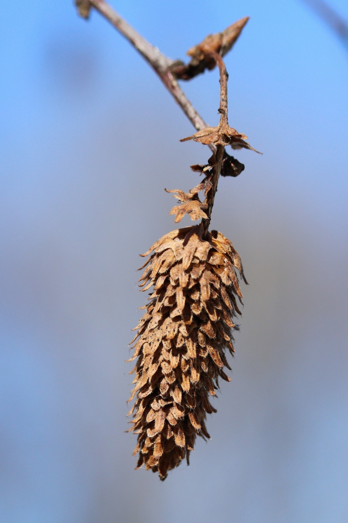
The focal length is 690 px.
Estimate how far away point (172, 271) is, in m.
0.069
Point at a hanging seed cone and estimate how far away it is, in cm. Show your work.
Location: (183, 341)
Edges: (160, 477), (202, 228)
Size in pixels = sqrt((202 - 160)^2 + (477 - 228)^2) = 253 px
Real size: about 2.6 cm
Depth = focal length * real size / size in pixels = 690 * 2.6 / 253 = 7.1 cm
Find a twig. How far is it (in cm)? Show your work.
Location: (219, 148)
Edges: (205, 234), (220, 57)
Size in pixels = sqrt((220 - 205)^2 + (234 - 57)^2) = 178 px
Real size: about 1.8 cm
Depth = focal length * real size / size in pixels = 690 * 1.8 / 178 = 7.0 cm
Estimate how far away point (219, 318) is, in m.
0.070
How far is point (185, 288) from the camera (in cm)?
6.9
